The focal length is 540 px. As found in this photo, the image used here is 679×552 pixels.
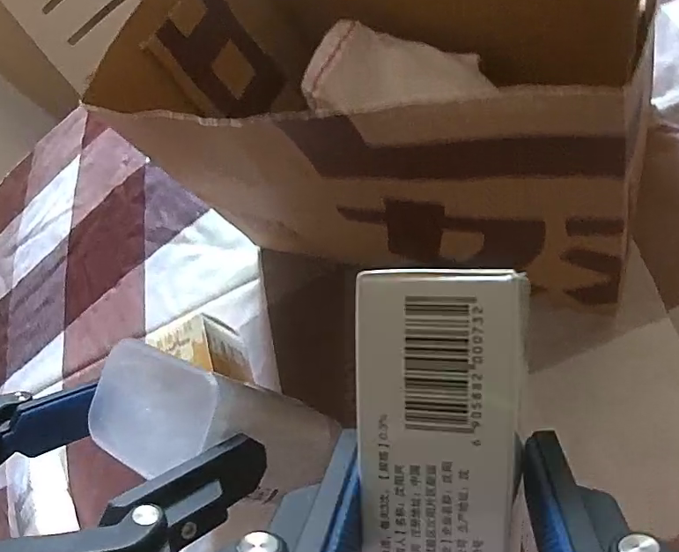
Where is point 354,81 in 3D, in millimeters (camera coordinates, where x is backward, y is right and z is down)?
(-284, 5, -106)

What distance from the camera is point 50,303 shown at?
1.499 feet

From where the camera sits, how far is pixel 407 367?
0.326ft

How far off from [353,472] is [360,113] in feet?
0.286

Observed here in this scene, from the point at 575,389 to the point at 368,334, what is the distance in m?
0.176

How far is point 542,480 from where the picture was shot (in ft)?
0.307

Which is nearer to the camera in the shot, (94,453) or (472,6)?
(472,6)

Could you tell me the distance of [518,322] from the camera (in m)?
0.092

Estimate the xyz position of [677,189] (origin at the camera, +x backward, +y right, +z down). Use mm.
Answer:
(-248, 180, -50)

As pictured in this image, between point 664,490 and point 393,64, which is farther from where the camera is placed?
point 393,64

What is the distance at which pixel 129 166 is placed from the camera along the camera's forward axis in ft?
1.554

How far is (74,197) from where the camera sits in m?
0.504

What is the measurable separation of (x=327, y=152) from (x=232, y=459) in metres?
0.094

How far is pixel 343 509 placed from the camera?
0.311ft

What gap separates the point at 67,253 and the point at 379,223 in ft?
1.249

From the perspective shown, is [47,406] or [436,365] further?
[47,406]

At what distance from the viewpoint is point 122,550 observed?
10.3 cm
